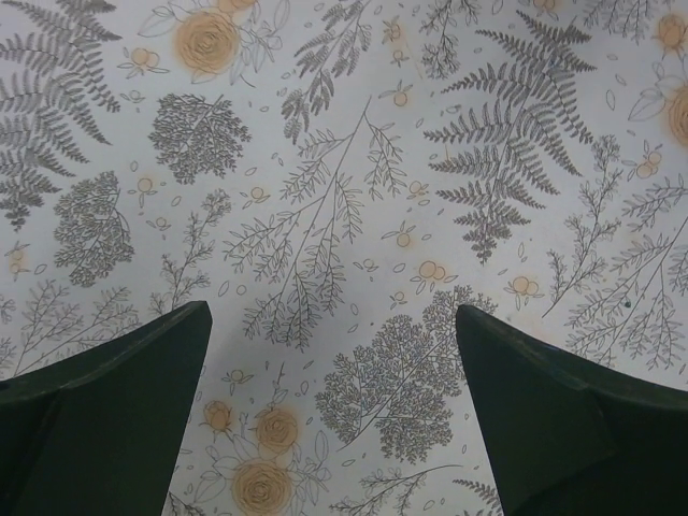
Between the spot at (490,163) and the spot at (42,267), what's the distance in cm? Roughly is fine.
=> My estimate is 29 centimeters.
quick q: the spot at (61,122) under 49 centimeters from the cam? Write 1 for yes and 0 for no.
=> 1
Find which of the spot at (120,218) and the spot at (170,319) lies farther from the camera.
=> I'd go with the spot at (120,218).
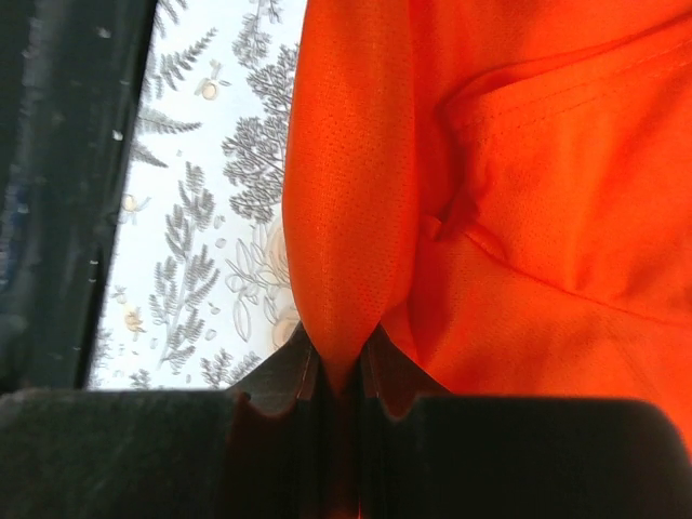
Between the spot at (4,316) and the spot at (235,191), what's the distance in cm? Roughly is fine.
=> My estimate is 18 centimeters.
quick q: the spot at (49,174) under 30 centimeters from the cam? Write 1 for yes and 0 for no.
=> 1
Find which of the spot at (107,351) and the spot at (235,191) lies farther from the camera.
=> I'd go with the spot at (107,351).
